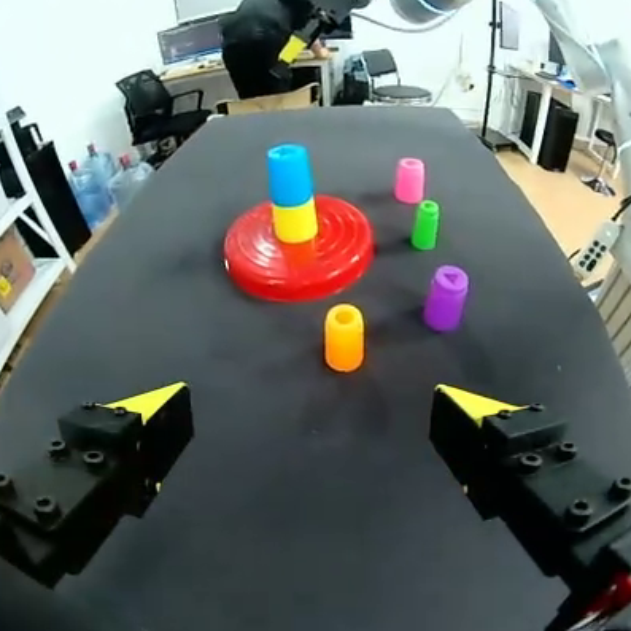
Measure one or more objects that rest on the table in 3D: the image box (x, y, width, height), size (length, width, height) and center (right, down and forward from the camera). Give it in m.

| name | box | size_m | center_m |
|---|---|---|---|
| orange plastic cup | [324, 304, 40, 68] | [0.029, 0.027, 0.051] | [0.024, 0.021, 0.267] |
| purple plastic cup | [423, 265, 46, 67] | [0.034, 0.030, 0.052] | [0.113, -0.010, 0.285] |

